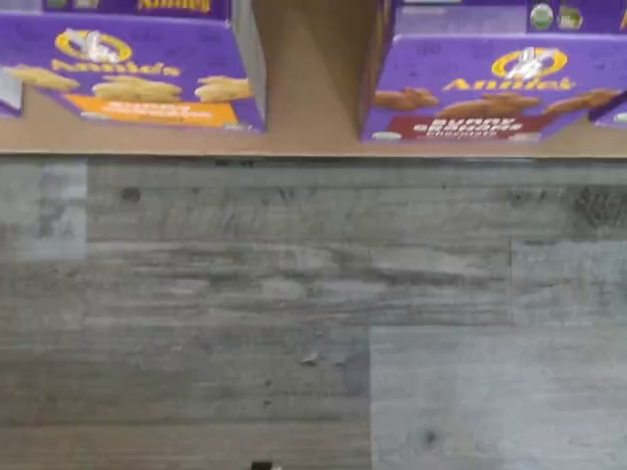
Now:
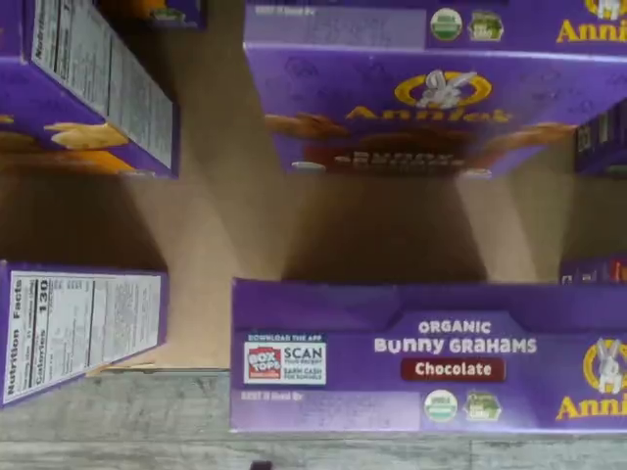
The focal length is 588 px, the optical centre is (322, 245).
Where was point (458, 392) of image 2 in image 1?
[551, 10]
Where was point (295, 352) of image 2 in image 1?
out of view
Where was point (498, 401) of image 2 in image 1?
[578, 17]
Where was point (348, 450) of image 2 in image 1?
[406, 249]
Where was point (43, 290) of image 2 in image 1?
out of view
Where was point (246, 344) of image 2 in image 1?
out of view
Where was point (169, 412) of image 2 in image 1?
[256, 217]
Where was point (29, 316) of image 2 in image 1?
out of view
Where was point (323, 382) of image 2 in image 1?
[458, 4]
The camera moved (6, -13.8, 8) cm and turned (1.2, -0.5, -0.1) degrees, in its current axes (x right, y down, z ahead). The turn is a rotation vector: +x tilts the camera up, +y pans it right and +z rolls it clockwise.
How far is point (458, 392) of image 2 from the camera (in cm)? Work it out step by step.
In image 1: (551, 10)
Lens distortion: small
With the camera's turn undone = (551, 10) rotated by (-1.2, 0.5, 0.1) degrees = (555, 24)
Parallax in y = 24 - 392 = -368 px
Pixels from centre = 24 - 245 = -221 px
Depth = (focal length * move down - pixels from centre * move ahead) / parallax = (588 * (-13.8) - (-221) * 8) / (-368) = (-8114.4 - (-1768)) / (-368) = -6346.4 / (-368) = 17.2 cm
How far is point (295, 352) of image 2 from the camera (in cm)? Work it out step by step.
In image 1: out of view, so can't triangulate
Depth ≈ 17.6 cm
